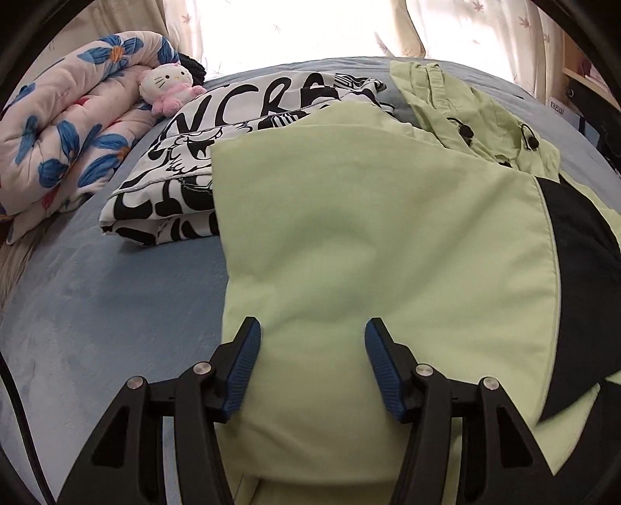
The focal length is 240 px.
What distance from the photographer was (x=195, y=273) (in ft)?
0.554

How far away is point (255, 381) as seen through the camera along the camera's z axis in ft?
0.356

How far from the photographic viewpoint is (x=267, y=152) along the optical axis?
143 mm

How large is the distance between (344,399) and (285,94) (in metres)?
0.296

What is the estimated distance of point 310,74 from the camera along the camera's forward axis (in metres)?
0.240

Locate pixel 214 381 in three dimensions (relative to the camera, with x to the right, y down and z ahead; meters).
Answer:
(-0.033, 0.041, 0.072)

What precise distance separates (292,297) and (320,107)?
194mm

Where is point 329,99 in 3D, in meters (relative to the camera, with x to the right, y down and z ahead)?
(0.022, -0.174, 0.210)

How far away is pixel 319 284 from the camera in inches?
4.87

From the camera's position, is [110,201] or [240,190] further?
[110,201]

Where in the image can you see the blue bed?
[97,303]

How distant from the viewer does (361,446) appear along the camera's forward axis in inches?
3.34

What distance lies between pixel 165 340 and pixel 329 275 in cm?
11.7

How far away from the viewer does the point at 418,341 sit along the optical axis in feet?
0.359

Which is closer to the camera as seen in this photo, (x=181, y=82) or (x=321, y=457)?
(x=321, y=457)

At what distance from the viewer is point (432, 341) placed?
107 millimetres

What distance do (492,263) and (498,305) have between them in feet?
0.091
